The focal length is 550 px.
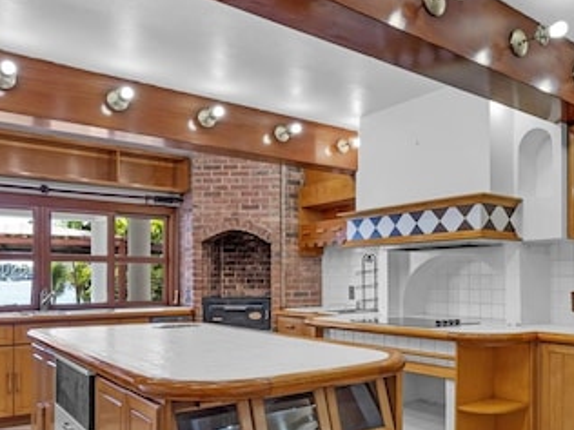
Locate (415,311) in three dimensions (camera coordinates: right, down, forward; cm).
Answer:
(99, 74, 409)

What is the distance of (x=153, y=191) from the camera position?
6152 millimetres

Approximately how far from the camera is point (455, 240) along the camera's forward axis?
3399 mm

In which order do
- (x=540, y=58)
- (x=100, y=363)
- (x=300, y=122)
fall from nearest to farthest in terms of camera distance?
(x=100, y=363) < (x=540, y=58) < (x=300, y=122)

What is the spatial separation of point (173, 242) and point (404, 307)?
3088mm

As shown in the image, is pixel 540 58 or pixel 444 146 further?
pixel 444 146

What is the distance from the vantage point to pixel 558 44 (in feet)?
9.32

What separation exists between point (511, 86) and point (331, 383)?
1756 mm

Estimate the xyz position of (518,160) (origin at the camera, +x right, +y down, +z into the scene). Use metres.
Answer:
(1.52, -0.36, 3.48)

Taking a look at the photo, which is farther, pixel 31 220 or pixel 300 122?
pixel 31 220

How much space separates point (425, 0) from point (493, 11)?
48 cm

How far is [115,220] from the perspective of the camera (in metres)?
6.13

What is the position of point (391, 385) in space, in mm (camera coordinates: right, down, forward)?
(430, 700, 2177)

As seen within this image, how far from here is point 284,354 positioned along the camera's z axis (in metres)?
2.22

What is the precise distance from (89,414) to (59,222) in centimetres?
409

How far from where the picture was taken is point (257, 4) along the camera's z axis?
2.11m

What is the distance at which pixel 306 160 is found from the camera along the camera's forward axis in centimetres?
461

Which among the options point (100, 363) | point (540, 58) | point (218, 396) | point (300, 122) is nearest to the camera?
point (218, 396)

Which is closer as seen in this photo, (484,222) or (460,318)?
(484,222)

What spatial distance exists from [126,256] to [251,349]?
4027 millimetres

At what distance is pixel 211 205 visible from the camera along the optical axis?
19.6 ft

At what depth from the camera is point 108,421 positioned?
2.02 meters

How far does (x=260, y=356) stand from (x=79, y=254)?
4223 millimetres
